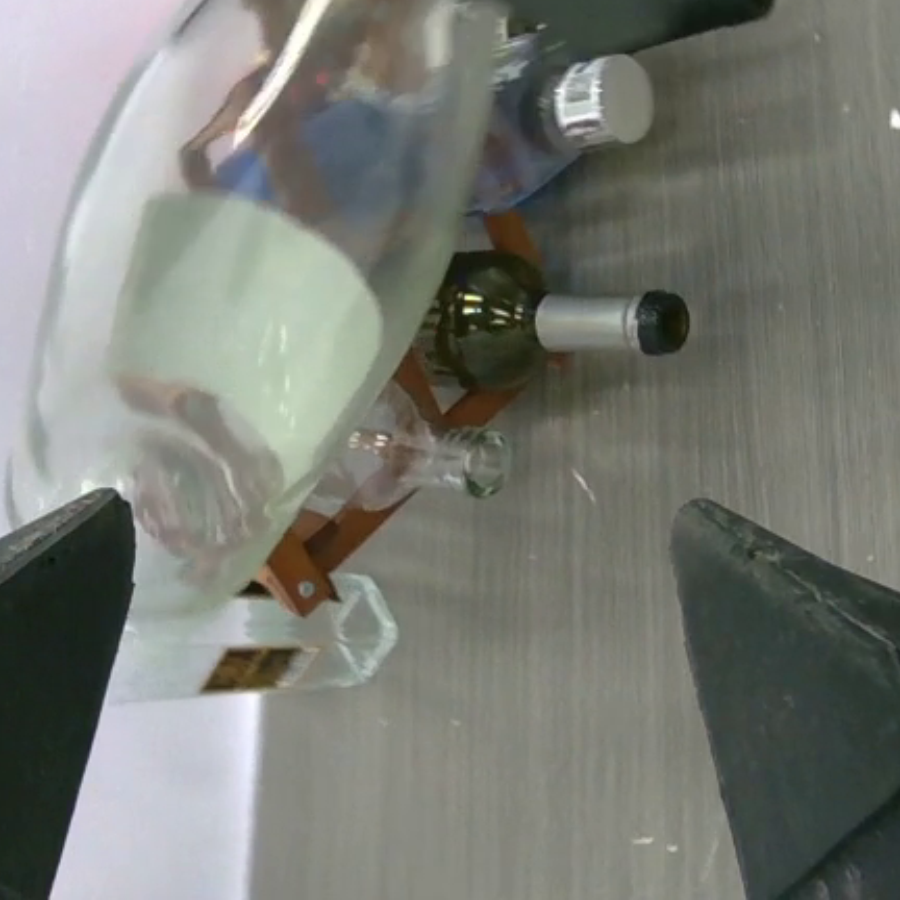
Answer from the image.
If the image is split into two equal columns numbered 0 and 1 from the right, which holds the black cap at [665, 317], column 0 or column 1?
a: column 1
b: column 0
Answer: b
Pushed sideways the short way to the frame's border, which border does the black cap at [665, 317] hit, left or right?
a: right
b: left
Answer: a
